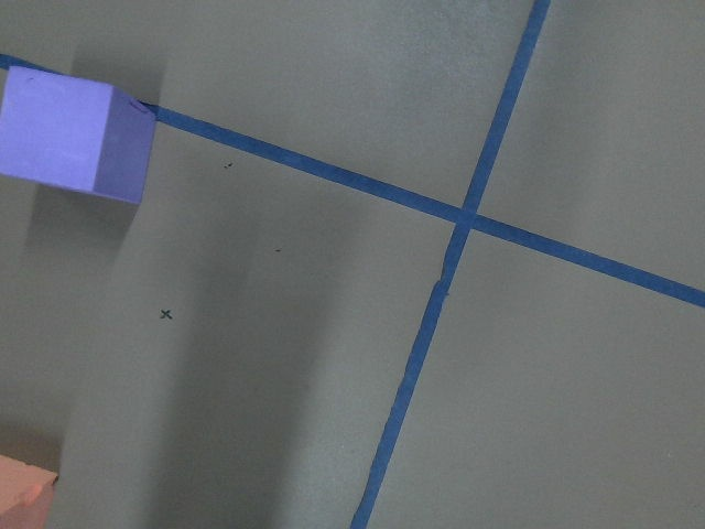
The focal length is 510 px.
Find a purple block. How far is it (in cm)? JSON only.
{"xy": [77, 135], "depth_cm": 27.3}
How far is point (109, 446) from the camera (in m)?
0.334
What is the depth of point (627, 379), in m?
0.332
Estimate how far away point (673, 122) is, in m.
0.330
